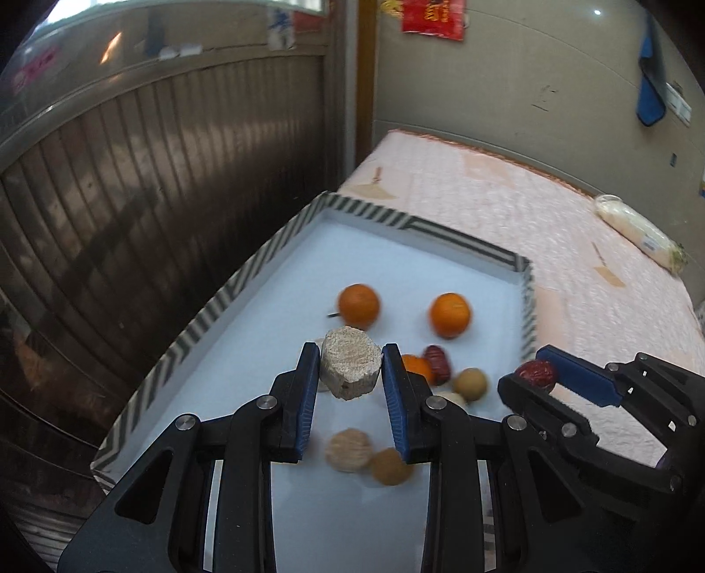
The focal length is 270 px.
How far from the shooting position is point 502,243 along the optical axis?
0.29 m

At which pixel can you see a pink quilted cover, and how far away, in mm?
(506, 206), 355 mm

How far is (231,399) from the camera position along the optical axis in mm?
165

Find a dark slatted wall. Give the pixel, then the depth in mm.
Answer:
[131,176], 184 mm

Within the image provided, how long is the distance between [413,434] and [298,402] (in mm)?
37

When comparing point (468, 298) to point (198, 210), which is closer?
point (468, 298)

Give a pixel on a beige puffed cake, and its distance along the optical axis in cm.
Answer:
(350,368), 11.1 cm

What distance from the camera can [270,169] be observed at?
0.42 metres

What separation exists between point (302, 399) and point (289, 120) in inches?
18.86

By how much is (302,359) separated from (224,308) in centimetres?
11.3

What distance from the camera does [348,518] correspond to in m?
0.12

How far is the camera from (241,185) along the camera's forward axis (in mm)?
361

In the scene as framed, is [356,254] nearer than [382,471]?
No

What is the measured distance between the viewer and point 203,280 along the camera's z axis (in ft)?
1.12

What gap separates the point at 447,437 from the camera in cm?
6.3

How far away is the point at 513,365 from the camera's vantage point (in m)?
0.18

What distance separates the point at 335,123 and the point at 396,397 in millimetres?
655

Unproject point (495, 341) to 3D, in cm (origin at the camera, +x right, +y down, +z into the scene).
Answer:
(12.2, 4.4, 20.0)

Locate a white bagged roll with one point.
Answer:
[635, 232]

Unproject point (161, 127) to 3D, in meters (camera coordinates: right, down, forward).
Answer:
(-0.193, -0.166, 0.194)

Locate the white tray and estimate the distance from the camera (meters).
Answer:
(282, 246), 0.238 meters

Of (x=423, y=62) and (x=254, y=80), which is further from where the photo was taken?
(x=423, y=62)
